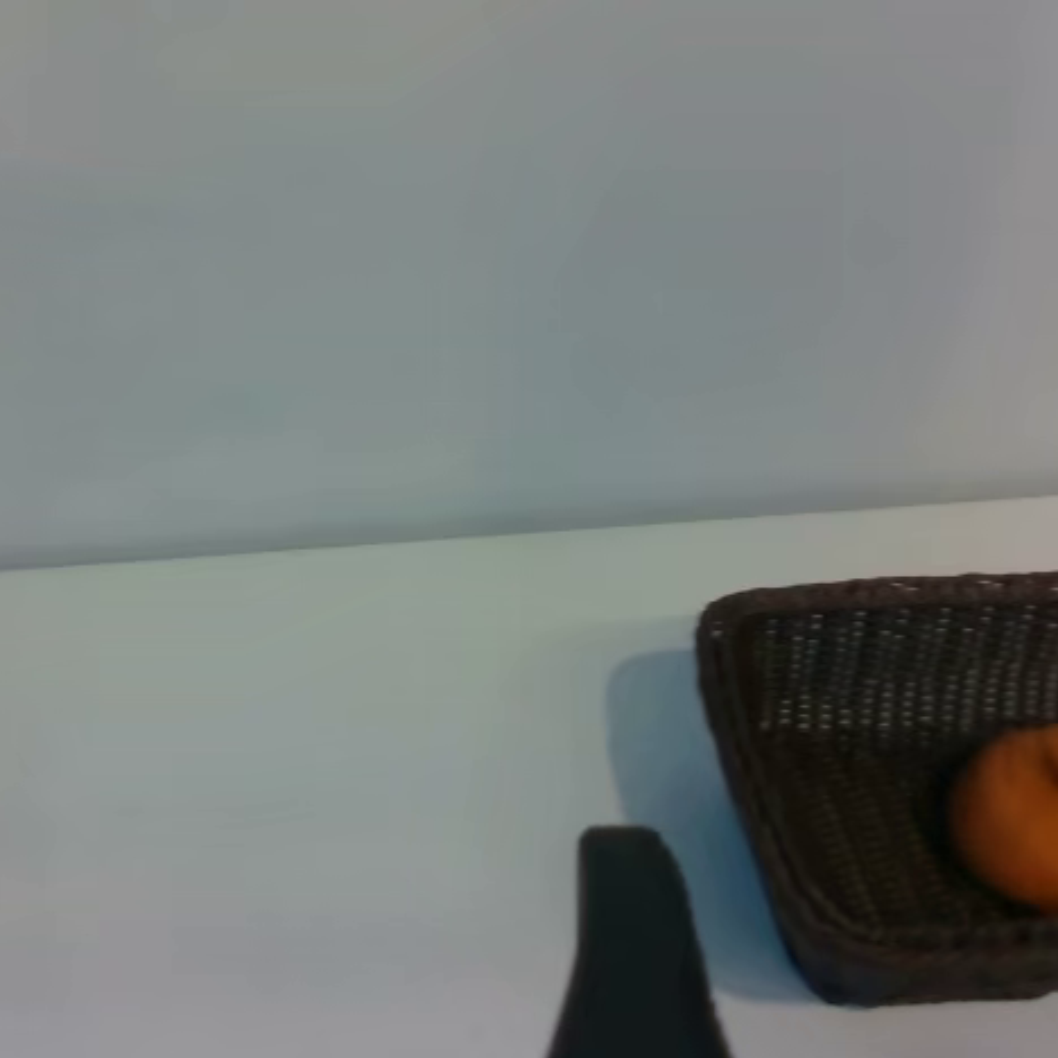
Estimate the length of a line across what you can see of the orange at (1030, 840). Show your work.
Real span ~ 8.7 cm
Edges: (1030, 729), (1030, 905)
Apparent span = 905 - 729 = 176 px
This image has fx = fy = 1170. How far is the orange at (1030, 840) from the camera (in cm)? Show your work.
Distance from the camera = focal length * real span / apparent span = 1170 * 8.7 / 176 = 57.8 cm
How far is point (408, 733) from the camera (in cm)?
64.5
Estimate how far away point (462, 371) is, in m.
0.746
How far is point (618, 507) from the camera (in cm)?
83.2
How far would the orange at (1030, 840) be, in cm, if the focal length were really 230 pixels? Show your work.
Distance from the camera = focal length * real span / apparent span = 230 * 8.7 / 176 = 11.4 cm
